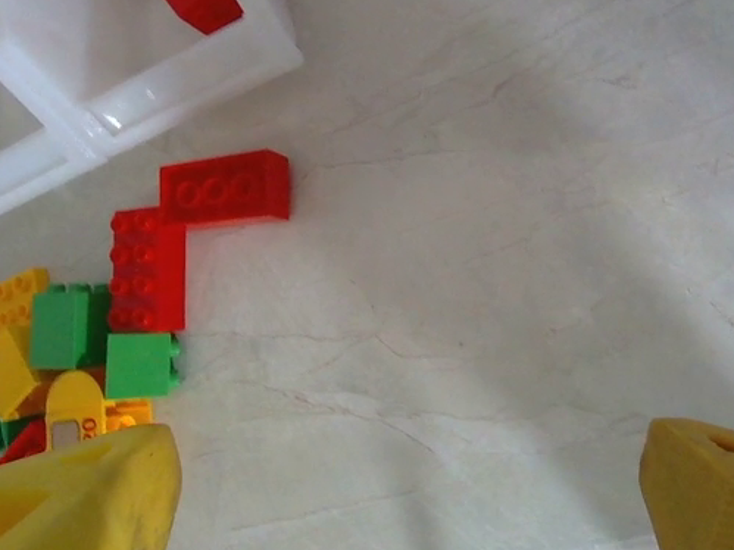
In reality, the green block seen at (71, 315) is 0.038 m wide.
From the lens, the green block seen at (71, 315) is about 0.288 m away.
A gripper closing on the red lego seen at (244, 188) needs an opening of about 0.033 m.
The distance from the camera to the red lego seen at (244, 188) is 0.271 m.
